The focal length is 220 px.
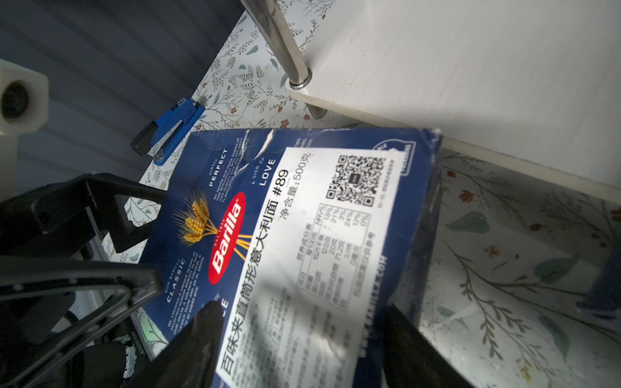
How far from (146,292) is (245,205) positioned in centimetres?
6.3

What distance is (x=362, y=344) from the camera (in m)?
0.083

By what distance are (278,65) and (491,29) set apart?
30.4 centimetres

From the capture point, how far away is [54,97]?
15.13 inches

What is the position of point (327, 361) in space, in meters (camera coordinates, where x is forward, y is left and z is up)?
(0.086, -0.011, -0.064)

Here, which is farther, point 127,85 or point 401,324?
point 127,85

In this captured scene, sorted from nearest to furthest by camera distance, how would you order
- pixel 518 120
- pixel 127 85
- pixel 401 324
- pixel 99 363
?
1. pixel 401 324
2. pixel 518 120
3. pixel 99 363
4. pixel 127 85

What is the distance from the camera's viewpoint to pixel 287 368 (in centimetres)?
9.3

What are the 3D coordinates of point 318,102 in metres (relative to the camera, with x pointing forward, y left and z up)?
(0.251, -0.022, 0.094)

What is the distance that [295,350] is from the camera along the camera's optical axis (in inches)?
3.68

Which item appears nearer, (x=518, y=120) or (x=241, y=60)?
(x=518, y=120)

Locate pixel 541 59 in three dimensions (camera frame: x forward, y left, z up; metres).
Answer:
(0.162, -0.181, 0.091)

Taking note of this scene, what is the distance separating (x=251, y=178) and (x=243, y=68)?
0.386m

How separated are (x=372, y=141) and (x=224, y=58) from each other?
49.8cm

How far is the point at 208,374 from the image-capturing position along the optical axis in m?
0.079

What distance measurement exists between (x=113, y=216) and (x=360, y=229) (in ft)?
0.677

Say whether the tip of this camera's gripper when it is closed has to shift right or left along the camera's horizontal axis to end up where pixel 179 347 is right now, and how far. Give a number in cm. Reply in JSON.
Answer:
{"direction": "left", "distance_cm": 3.5}

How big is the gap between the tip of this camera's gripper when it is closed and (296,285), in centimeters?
1.1

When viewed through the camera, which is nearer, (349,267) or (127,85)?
(349,267)

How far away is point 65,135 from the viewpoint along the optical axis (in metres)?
0.413

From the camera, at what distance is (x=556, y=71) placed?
0.512ft

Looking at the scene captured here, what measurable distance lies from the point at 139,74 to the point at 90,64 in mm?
76

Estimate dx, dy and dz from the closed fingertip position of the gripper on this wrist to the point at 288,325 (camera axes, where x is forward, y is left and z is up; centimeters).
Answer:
(0.4, 0.4, -0.7)

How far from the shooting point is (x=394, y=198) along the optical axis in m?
0.091

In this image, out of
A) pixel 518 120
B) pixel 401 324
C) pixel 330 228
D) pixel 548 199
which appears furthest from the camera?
pixel 548 199

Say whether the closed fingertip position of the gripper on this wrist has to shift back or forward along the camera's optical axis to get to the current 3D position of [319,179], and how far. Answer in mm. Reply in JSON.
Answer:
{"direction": "forward", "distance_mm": 18}

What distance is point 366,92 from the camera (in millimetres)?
220
